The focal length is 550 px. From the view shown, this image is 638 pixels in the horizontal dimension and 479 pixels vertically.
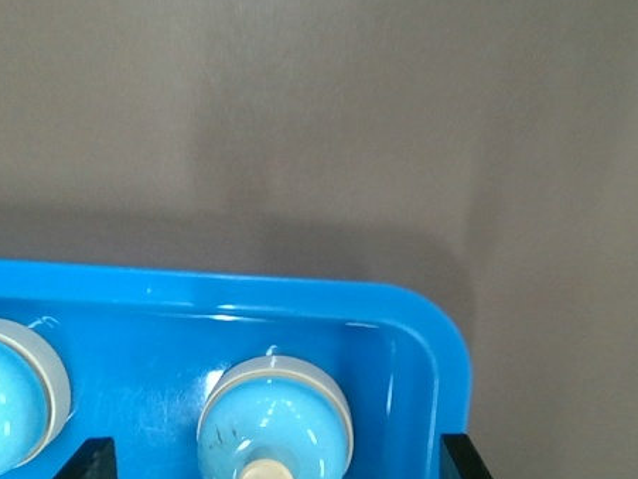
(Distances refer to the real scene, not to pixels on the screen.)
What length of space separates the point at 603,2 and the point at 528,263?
0.10 metres

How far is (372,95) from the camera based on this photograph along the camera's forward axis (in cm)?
21.1

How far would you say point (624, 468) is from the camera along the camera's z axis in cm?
23.5

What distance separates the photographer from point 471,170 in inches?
8.46

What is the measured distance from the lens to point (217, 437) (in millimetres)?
195

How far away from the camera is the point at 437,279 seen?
8.77 inches

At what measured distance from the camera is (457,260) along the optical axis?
221mm

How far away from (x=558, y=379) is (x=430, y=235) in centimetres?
8.3

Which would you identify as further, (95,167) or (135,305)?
(95,167)

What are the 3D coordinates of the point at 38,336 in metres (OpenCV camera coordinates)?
(-0.118, 0.041, 0.228)

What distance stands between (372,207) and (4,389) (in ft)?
0.51

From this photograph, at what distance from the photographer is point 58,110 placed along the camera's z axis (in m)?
0.22

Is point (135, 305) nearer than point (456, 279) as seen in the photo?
Yes

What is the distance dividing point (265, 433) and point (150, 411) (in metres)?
0.07

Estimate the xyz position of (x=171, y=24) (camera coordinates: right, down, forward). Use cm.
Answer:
(-5.6, -8.2, 20.9)

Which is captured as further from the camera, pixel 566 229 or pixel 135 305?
pixel 566 229

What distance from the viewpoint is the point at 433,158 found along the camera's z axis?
214 millimetres

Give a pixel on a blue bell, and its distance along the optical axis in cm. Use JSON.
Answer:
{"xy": [272, 441], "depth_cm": 18.9}
